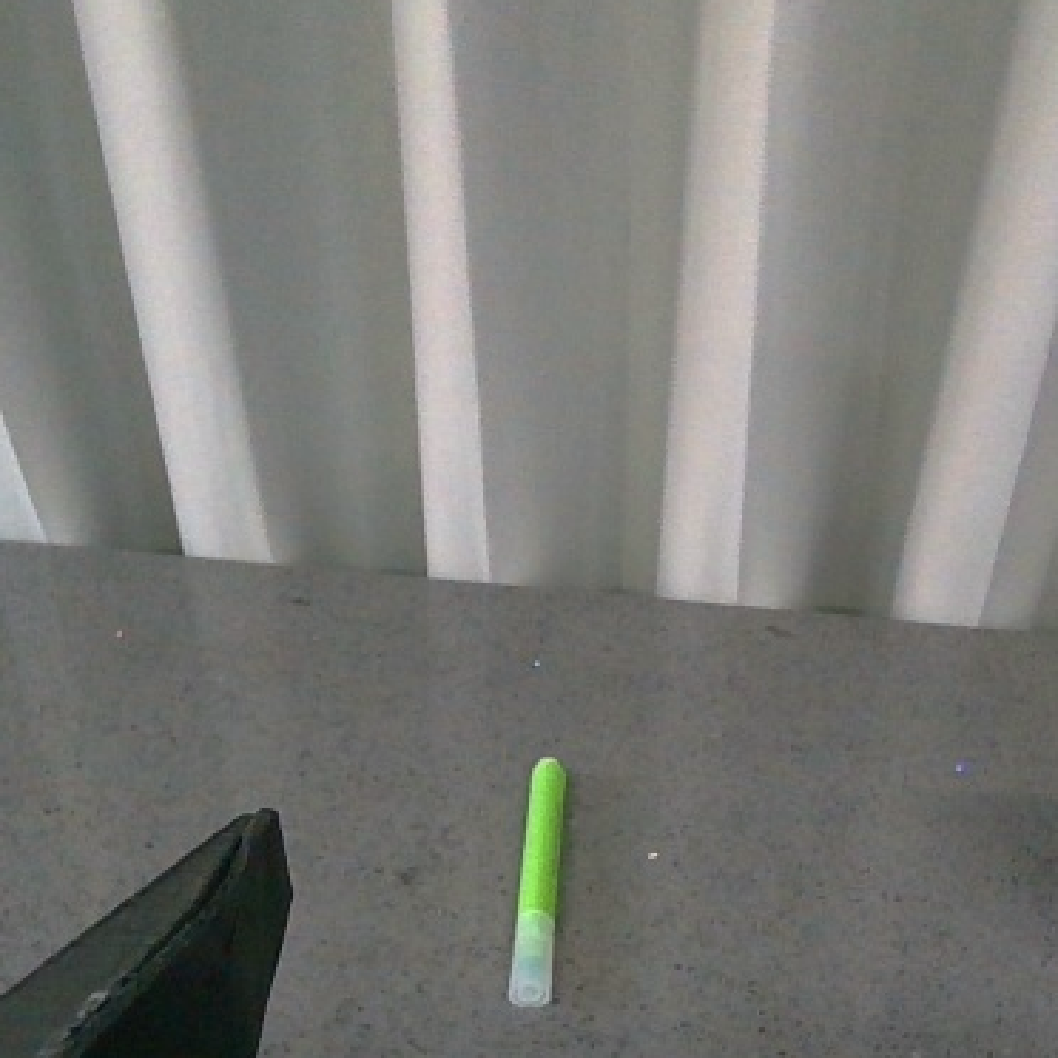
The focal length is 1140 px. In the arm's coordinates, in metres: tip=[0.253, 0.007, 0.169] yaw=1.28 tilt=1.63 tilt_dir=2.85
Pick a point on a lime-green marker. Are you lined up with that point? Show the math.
Lime-green marker: pixel (533, 948)
Where the gripper would land, going straight down: below the image
Gap right in the image ≈ -0.039 m
Gap up in the image ≈ 0.258 m
Image right, in the arm's axes = (cos(yaw), sin(yaw)) = (cos(1.28), sin(1.28)) = (0.287, 0.958)
Image up, in the arm's axes = (-sin(yaw), cos(yaw)) = (-0.958, 0.287)
Move = gap right * image right + gap up * image up = -0.039 * (0.287, 0.958) + 0.258 * (-0.958, 0.287) = (-0.258, 0.037) m
Goal = tip + move = (0.253, 0.007) + (-0.258, 0.037) = (-0.005, 0.044) m
Distance to move = sqrt((-0.258)^2 + 0.037^2) = 0.261 m
Lined up (within 0.02 m)? 0.261 >= 0.02, so no
